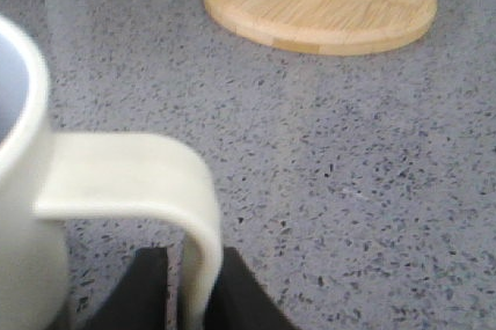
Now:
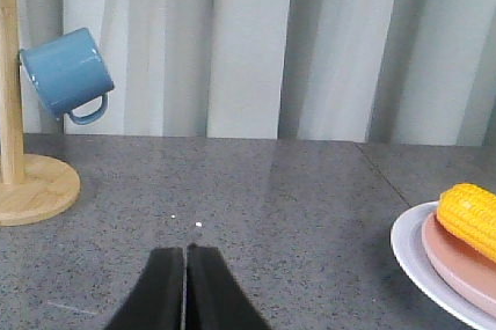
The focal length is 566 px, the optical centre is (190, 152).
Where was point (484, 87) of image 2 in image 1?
out of view
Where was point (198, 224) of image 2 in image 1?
out of view
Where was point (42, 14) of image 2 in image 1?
out of view
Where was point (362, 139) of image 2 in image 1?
out of view
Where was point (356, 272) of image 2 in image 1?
out of view
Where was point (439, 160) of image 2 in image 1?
out of view
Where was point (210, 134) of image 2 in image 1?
out of view
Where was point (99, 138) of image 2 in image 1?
out of view
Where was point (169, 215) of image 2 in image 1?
out of view
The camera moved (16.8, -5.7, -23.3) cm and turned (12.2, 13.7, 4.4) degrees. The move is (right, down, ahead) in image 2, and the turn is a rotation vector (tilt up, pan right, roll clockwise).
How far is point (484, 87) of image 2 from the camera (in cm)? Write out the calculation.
In image 1: out of view, so can't triangulate
Depth ~ 77.8 cm
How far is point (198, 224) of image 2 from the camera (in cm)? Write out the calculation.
In image 1: out of view, so can't triangulate
Depth ~ 55.8 cm
